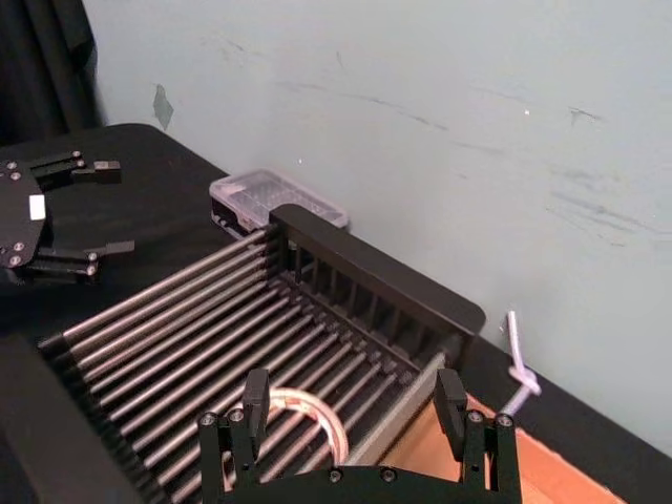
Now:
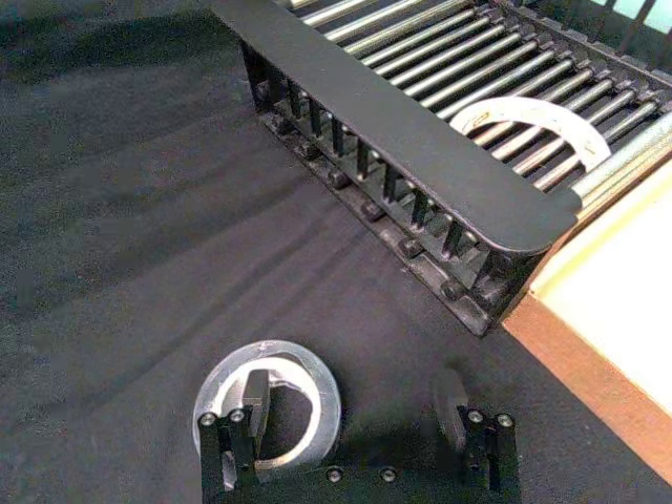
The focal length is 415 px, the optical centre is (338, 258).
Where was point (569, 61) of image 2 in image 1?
[336, 334]
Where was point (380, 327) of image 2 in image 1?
out of view
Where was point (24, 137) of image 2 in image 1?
out of view
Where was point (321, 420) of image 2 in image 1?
out of view
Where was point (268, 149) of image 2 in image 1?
hidden
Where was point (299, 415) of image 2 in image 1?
out of view
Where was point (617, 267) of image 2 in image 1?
out of view
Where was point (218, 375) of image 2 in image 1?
out of view
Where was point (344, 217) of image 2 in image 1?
out of view
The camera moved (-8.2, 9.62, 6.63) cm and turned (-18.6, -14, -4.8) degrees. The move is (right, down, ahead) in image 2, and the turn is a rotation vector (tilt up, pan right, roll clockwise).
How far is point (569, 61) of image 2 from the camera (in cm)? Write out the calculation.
Same point in image 1: (336, 334)
Lens distortion: small
Corrected for the turn = (336, 334) rotated by (18.6, 14, 4.8) degrees = (439, 202)
Shift in y = 202 - 61 = 141 px
Pixels from centre = 202 - 258 = -56 px
Depth = (focal length * move down - pixels from centre * move ahead) / shift = (415 * 9.62 - (-56) * 6.63) / 141 = (3992.3 - (-371.28)) / 141 = 4363.58 / 141 = 30.9 cm
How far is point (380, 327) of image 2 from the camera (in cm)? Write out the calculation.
Same point in image 1: out of view, so can't triangulate
Estimated depth ~ 20.9 cm
